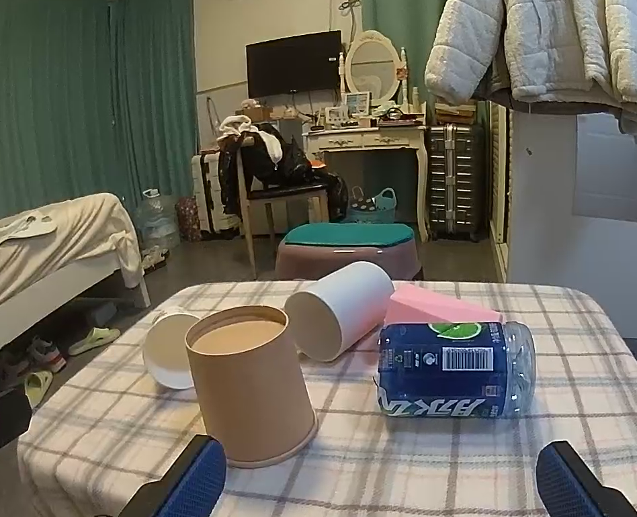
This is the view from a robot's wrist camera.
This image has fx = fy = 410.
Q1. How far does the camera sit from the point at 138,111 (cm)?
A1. 345.0 cm

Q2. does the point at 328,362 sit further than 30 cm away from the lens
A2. Yes

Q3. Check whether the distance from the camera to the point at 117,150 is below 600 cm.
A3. Yes

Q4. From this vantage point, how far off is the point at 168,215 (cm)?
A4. 298.0 cm

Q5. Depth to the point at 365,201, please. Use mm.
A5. 2235 mm

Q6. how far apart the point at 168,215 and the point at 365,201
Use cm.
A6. 157.3 cm

